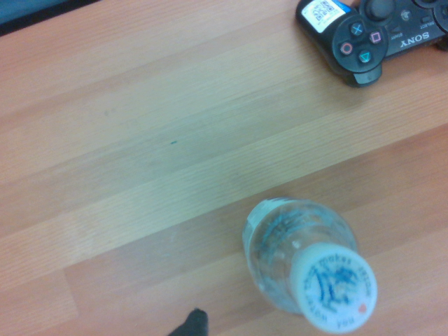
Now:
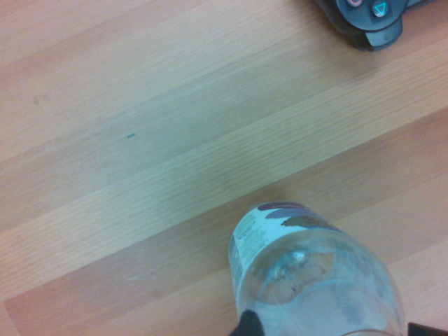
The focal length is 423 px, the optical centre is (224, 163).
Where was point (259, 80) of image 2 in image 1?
[273, 105]
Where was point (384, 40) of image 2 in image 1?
[368, 80]
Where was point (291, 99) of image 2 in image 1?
[297, 122]
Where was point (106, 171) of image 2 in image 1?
[152, 169]
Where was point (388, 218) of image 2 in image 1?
[370, 219]
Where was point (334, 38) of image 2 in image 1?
[331, 77]
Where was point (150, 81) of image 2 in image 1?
[190, 102]
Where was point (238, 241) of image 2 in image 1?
[250, 219]
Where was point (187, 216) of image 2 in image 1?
[212, 208]
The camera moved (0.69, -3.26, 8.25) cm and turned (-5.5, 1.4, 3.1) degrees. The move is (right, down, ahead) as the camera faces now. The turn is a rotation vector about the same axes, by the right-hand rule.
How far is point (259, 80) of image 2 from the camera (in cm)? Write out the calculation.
Same point in image 1: (273, 105)
Lens distortion: small
Without the rotation = (273, 105) rotated by (5.5, -1.4, -3.1) degrees = (259, 61)
Parallax in y = 61 - 80 = -19 px
Pixels from centre = 61 - 163 = -102 px
Depth = (focal length * move down - pixels from centre * move ahead) / parallax = (423 * (-3.26) - (-102) * 8.25) / (-19) = (-1378.98 - (-841.5)) / (-19) = -537.48 / (-19) = 28.3 cm
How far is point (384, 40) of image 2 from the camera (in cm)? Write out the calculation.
Same point in image 1: (368, 80)
Lens distortion: small
Without the rotation = (368, 80) rotated by (5.5, -1.4, -3.1) degrees = (354, 30)
Parallax in x = 354 - 384 = -30 px
Pixels from centre = 354 - 224 = 130 px
Depth = (focal length * move right - pixels from centre * move ahead) / parallax = (423 * 0.69 - 130 * 8.25) / (-30) = (291.87 - 1072.5) / (-30) = -780.63 / (-30) = 26.0 cm
